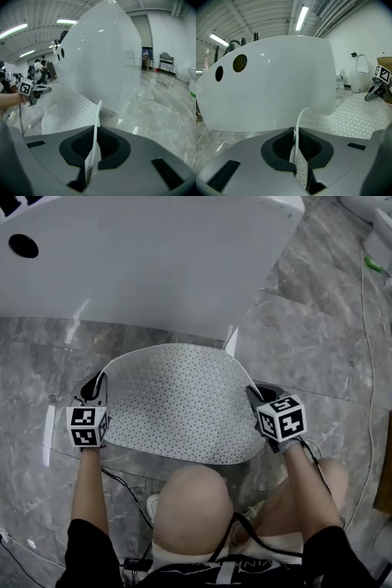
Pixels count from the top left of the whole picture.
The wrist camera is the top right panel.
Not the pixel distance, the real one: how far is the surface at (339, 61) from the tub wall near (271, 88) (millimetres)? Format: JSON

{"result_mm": 2757}

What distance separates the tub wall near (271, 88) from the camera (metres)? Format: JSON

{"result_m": 0.288}

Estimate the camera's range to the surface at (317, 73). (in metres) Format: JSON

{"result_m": 0.308}

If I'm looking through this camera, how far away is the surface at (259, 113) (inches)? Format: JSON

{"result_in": 12.0}

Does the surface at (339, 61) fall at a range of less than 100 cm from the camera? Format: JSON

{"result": false}

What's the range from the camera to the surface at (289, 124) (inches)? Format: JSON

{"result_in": 13.9}

